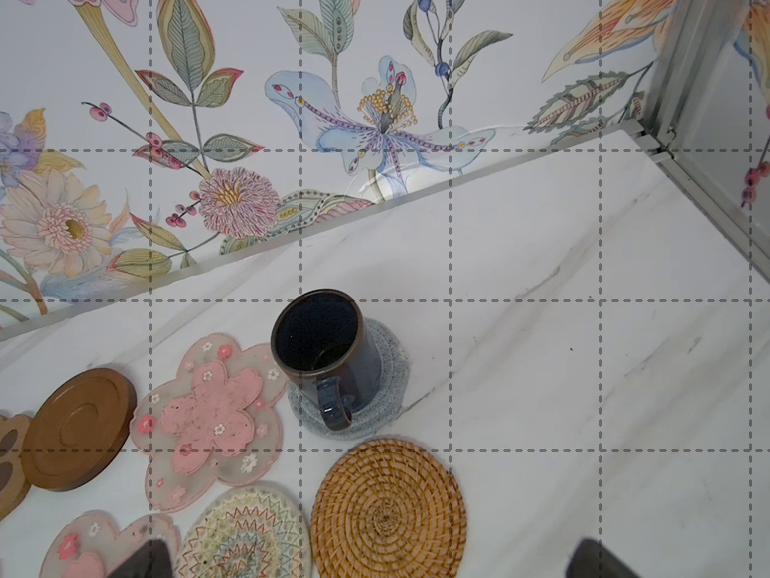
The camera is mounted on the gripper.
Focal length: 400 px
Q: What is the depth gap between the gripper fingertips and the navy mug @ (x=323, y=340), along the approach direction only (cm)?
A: 21.8
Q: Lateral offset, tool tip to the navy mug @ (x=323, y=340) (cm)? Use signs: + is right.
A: -3.0
